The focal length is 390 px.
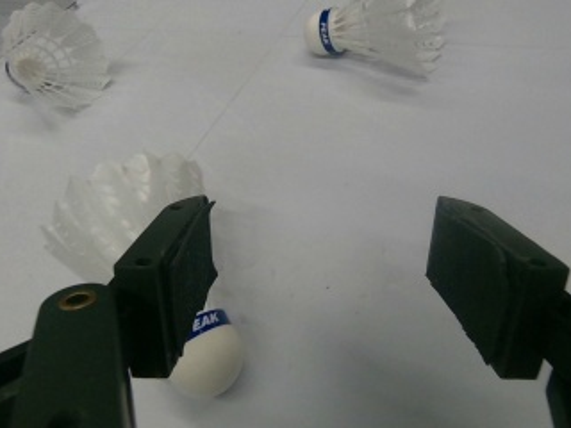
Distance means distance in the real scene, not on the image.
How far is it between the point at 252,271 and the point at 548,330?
0.363ft

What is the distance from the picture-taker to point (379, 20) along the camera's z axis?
0.201 meters

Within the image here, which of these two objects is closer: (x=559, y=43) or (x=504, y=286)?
(x=504, y=286)

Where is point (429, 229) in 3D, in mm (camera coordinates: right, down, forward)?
(59, 6, 157)

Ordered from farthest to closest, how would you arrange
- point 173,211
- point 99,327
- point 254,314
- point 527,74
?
point 527,74 > point 254,314 > point 173,211 > point 99,327

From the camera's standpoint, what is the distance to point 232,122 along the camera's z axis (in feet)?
0.733

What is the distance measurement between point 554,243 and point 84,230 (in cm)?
16.7

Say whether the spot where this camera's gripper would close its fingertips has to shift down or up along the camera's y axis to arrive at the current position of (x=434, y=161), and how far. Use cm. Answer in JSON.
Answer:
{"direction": "up", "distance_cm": 3.1}

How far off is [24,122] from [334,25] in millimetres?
218

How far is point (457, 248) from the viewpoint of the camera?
0.284 feet

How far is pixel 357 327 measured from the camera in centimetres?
13.8

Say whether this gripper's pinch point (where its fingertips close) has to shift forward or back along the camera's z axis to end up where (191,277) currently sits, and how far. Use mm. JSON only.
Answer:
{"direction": "back", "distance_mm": 29}

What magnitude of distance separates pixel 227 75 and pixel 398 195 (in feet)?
0.481

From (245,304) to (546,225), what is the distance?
0.122 metres

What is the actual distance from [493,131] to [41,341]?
0.194 metres

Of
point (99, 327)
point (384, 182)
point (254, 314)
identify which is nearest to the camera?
point (99, 327)

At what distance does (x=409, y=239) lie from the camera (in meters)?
0.156

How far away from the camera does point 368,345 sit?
0.134 meters

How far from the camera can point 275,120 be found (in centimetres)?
21.7

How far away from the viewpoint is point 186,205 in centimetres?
9.2

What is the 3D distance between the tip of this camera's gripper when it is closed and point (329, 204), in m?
0.064

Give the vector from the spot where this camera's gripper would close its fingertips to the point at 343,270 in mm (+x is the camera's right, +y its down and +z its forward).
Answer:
(13, 16, 41)

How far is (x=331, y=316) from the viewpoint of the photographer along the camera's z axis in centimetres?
14.3

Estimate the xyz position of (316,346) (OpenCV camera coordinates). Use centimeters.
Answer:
(1.1, 4.7, 13.7)

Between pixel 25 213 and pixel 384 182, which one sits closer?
pixel 384 182

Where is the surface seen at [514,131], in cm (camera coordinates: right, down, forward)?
(10.9, -3.9, 18.1)

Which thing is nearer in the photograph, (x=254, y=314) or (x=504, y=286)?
(x=504, y=286)
